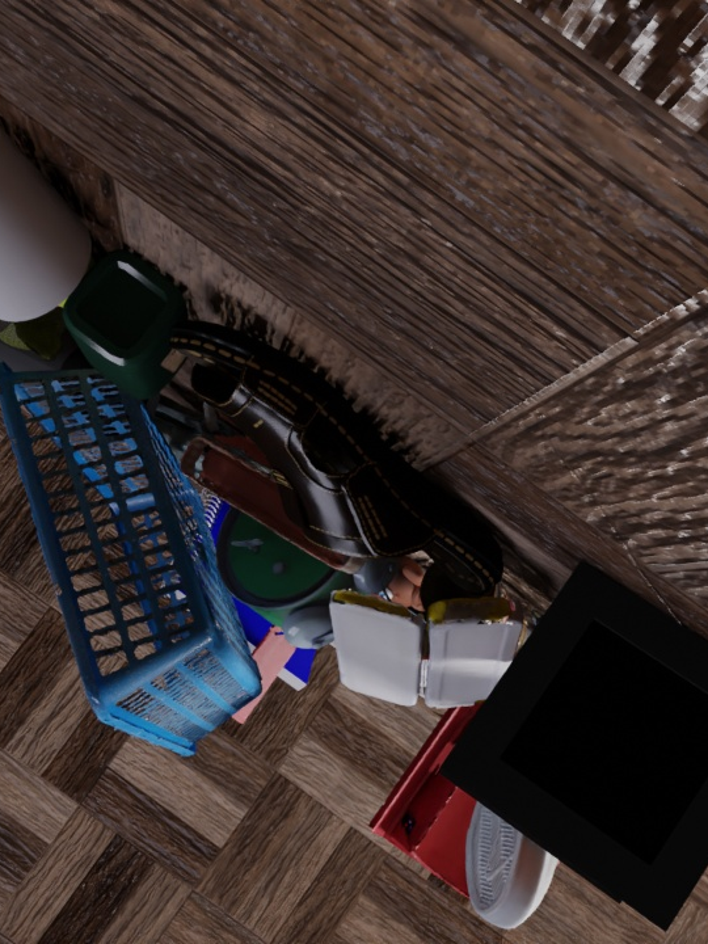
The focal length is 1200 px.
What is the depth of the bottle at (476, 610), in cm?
88.7
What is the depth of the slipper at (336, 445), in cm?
72.6
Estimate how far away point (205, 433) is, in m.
1.016
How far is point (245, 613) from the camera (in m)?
1.209
